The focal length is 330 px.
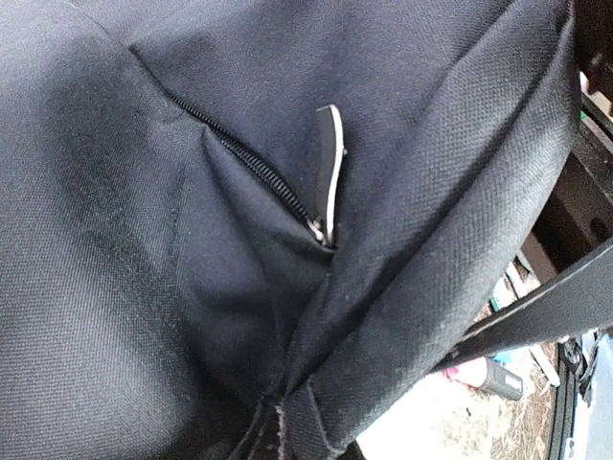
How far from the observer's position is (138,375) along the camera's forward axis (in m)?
0.077

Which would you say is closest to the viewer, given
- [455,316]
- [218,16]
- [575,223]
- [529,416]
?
[455,316]

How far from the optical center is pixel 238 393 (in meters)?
0.094

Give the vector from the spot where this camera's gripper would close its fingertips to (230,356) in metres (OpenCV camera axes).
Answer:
(-0.023, -0.016, 0.002)

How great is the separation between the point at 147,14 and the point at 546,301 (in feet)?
0.605

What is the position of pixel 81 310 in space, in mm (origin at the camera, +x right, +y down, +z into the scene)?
(-57, 21, 73)

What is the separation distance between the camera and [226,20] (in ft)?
0.315

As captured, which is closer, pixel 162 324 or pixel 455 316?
pixel 455 316

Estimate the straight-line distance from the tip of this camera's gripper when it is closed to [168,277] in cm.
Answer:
5.9

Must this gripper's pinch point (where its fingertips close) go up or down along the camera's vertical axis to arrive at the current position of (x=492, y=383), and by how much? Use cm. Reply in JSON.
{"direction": "down", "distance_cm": 6.9}

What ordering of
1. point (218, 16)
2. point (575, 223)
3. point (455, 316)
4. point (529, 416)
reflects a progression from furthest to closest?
point (529, 416)
point (218, 16)
point (575, 223)
point (455, 316)

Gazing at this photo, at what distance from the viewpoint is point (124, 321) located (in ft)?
0.261

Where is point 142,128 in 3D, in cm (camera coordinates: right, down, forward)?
(-5.7, -3.7, 10.6)

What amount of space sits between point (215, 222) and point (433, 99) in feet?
0.248

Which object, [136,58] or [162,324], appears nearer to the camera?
[162,324]

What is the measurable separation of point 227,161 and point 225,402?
0.254 feet

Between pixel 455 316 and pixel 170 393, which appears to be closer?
pixel 455 316

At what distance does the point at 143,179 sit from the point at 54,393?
7.3cm

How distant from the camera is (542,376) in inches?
10.70

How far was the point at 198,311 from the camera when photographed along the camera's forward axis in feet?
0.324

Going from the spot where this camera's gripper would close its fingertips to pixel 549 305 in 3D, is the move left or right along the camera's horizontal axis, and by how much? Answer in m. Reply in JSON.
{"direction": "right", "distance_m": 0.062}

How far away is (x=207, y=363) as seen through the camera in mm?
95

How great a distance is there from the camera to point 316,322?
0.069 metres

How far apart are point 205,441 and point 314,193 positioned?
0.079 meters

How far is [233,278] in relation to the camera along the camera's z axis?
99 millimetres

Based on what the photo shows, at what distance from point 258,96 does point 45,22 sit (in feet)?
0.365

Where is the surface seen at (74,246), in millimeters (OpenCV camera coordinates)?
(-62, 4, 77)
